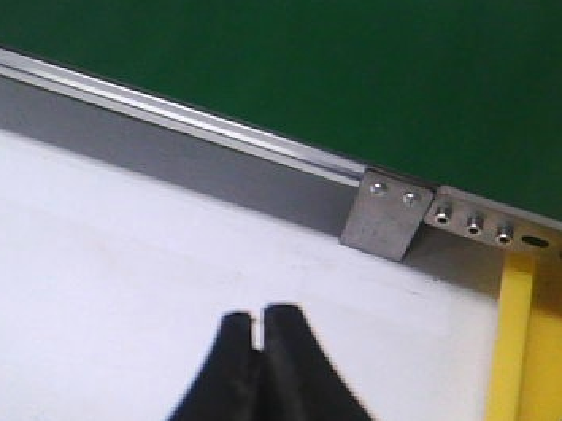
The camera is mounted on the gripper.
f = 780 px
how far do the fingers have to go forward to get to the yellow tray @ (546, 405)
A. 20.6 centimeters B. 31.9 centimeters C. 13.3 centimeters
A. 20.6 centimeters

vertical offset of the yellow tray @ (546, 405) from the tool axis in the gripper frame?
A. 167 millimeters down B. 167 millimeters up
A. 167 millimeters down

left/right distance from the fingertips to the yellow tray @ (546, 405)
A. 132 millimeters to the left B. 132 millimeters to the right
B. 132 millimeters to the right

